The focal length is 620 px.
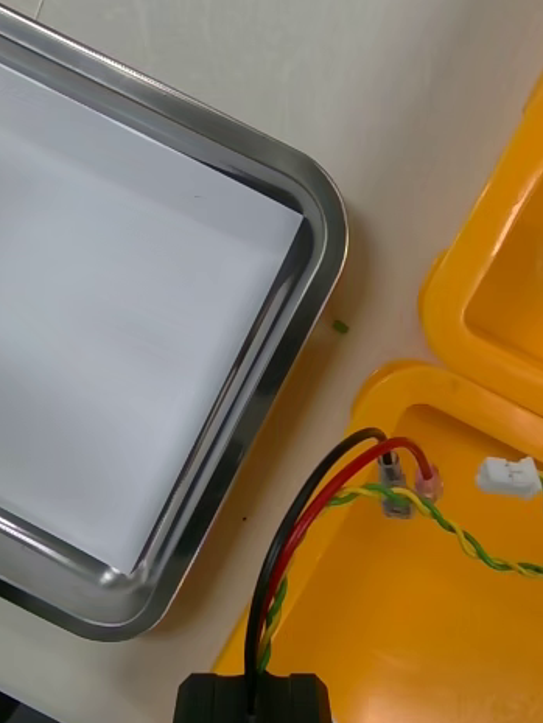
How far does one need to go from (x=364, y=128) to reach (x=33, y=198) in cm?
16.1

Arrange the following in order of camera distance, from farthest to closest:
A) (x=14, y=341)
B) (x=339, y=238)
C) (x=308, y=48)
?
(x=14, y=341) → (x=308, y=48) → (x=339, y=238)

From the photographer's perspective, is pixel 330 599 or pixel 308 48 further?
pixel 330 599

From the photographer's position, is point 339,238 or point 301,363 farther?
point 301,363

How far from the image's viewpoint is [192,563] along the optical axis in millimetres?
294

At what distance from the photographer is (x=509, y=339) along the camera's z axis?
291 mm

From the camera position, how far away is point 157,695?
34.0 cm

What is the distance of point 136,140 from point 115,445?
0.491ft

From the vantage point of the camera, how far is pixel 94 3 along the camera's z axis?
287 millimetres

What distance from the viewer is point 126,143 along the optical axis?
0.290m

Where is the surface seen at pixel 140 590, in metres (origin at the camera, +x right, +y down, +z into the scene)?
(-0.067, 0.118, 0.309)

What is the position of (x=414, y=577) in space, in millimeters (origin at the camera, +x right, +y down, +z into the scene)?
(74, 112, 312)

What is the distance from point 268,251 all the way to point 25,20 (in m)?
0.140

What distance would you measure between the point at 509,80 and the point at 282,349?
6.11 inches

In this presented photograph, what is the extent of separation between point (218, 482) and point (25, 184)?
172 millimetres

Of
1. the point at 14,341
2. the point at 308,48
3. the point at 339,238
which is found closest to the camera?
the point at 339,238

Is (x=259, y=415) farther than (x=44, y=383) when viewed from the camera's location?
No

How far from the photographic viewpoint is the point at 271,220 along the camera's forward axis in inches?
11.34

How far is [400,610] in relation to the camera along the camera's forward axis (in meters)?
0.316

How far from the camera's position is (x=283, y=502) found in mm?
316

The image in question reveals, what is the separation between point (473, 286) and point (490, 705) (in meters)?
0.234

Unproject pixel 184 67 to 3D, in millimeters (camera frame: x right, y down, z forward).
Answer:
(-40, -135, 288)

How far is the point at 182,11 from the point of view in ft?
0.934
